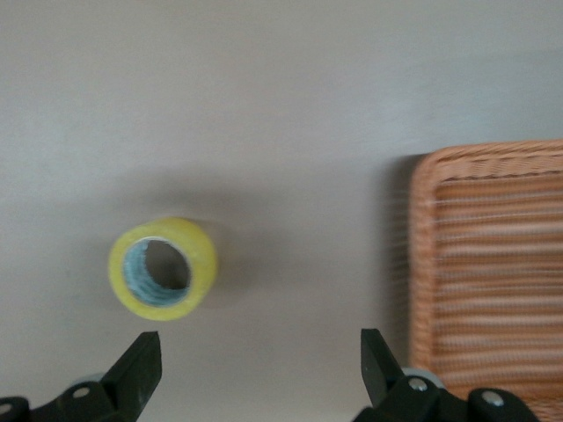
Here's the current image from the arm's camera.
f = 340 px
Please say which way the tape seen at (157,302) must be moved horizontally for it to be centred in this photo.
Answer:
Right
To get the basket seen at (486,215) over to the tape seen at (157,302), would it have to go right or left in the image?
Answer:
Left
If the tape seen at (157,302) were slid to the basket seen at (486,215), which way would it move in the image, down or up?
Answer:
Up
